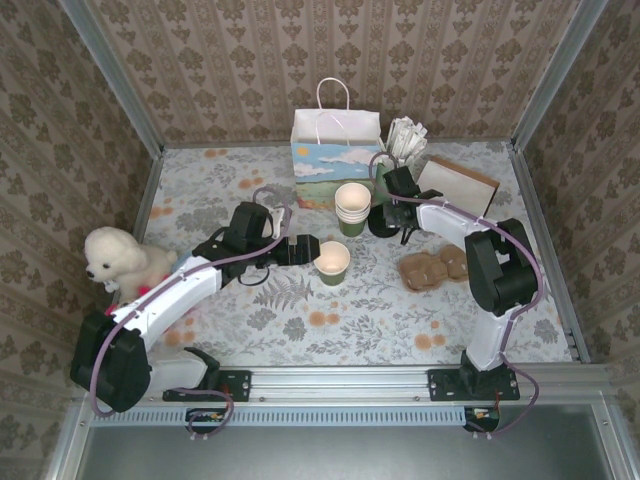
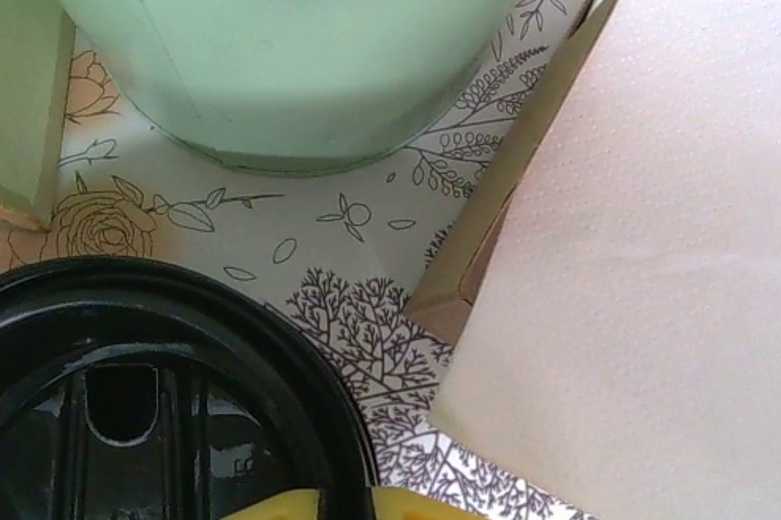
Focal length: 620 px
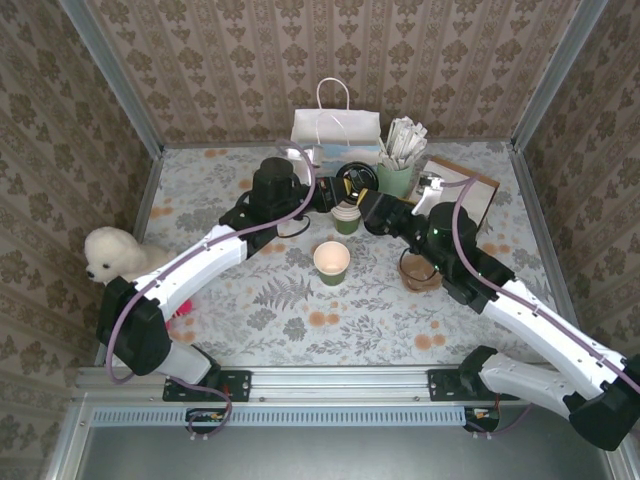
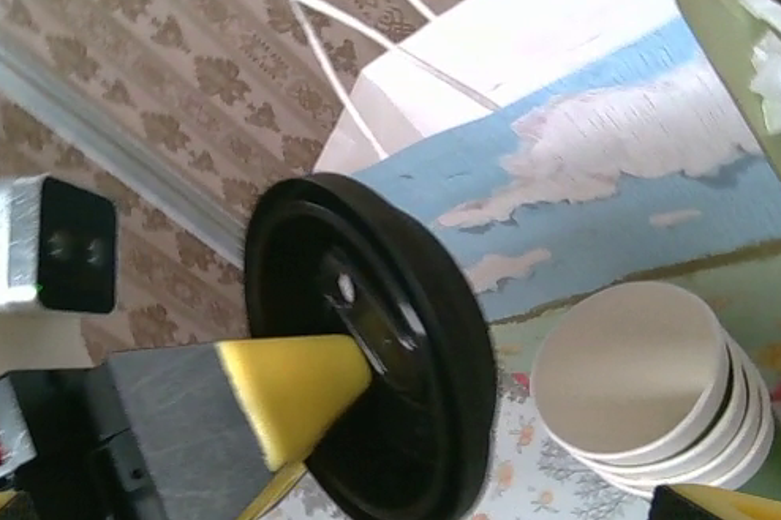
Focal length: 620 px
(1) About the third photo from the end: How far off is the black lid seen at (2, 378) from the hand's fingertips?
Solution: 6.9 centimeters
